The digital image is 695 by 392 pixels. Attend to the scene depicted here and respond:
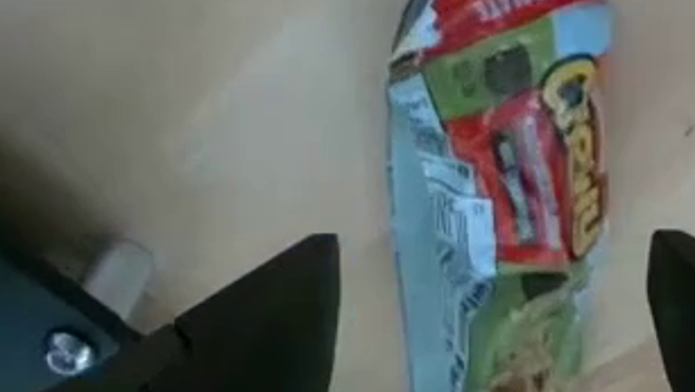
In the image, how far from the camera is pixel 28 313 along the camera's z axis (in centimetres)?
14.4

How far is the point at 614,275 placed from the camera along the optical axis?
14.7cm

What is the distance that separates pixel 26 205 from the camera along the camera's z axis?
0.163 metres

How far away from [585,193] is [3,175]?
0.117m

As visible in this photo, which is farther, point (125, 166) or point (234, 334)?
point (125, 166)

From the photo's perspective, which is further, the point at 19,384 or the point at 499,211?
the point at 19,384

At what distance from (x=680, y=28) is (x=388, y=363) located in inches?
3.96

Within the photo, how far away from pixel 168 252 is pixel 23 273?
3.1cm

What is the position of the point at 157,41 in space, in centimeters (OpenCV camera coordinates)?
(-3.3, -2.8, 13.4)

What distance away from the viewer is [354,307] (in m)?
0.165

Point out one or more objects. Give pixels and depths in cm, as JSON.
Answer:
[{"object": "multicoloured granola bar", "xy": [501, 229], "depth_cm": 11.6}]

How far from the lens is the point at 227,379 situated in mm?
67

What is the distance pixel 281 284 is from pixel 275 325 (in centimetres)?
1.0

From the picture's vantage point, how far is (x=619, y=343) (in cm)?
15.8

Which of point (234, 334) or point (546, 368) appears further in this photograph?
point (546, 368)

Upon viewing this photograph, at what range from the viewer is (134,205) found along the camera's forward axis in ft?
0.518

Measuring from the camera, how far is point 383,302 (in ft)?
0.537

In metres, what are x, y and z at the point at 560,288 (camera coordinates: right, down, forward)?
(0.037, 0.016, 0.124)
